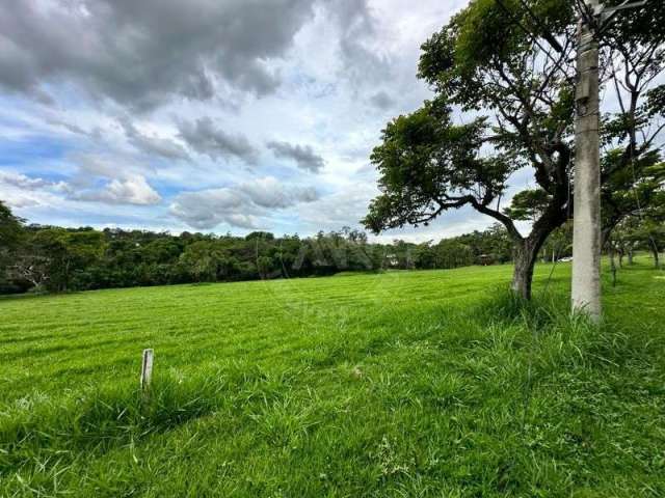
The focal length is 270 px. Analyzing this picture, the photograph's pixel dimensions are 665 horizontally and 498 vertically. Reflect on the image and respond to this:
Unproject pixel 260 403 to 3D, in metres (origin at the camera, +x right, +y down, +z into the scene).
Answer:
(-0.70, 1.49, 2.59)

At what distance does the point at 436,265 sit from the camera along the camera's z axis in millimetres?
45406

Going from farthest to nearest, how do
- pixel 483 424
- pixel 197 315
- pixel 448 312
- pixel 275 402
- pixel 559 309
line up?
pixel 197 315, pixel 448 312, pixel 559 309, pixel 275 402, pixel 483 424

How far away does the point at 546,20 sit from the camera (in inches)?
170

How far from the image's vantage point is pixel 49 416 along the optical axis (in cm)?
214

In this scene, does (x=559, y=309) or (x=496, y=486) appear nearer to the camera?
(x=496, y=486)

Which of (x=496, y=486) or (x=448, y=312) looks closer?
(x=496, y=486)

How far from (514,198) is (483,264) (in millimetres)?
49717

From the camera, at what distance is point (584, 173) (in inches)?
146

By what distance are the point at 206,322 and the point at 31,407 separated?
19.3 ft

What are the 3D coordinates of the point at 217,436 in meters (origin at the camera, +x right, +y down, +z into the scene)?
(-0.91, 1.48, 2.11)

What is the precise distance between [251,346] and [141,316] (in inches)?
295

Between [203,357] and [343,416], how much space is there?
10.7ft

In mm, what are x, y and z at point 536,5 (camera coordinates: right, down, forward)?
(3209, -3830, 4203)

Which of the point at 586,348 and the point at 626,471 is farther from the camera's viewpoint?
the point at 586,348

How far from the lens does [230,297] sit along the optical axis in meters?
15.8

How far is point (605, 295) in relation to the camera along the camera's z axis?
908 centimetres

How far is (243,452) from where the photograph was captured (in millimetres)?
1940

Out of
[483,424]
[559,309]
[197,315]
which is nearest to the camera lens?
[483,424]

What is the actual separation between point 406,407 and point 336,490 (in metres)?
1.04

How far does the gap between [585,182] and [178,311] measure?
41.1 ft

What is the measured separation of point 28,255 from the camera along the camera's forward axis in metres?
27.6

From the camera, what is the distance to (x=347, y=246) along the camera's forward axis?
19.5 m
